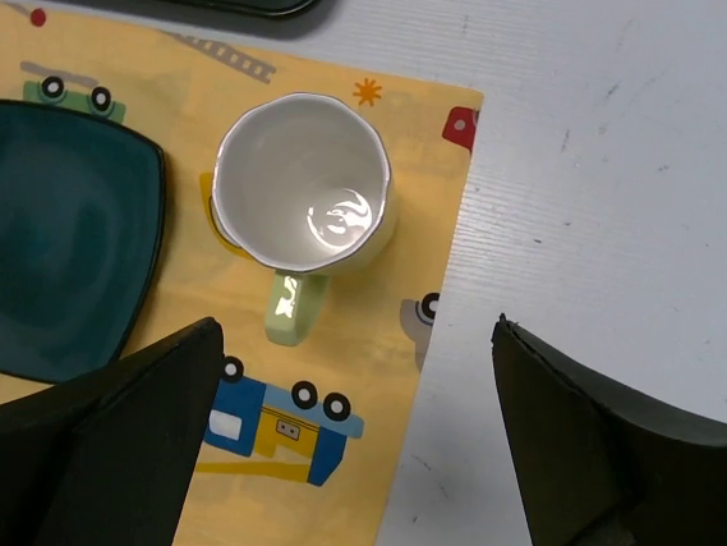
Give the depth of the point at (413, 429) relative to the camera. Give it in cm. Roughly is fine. 32 centimeters
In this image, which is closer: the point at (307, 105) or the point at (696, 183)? The point at (307, 105)
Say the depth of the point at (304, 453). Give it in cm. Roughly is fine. 33 centimeters
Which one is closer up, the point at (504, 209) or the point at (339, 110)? The point at (339, 110)
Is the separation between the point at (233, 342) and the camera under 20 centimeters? Nope
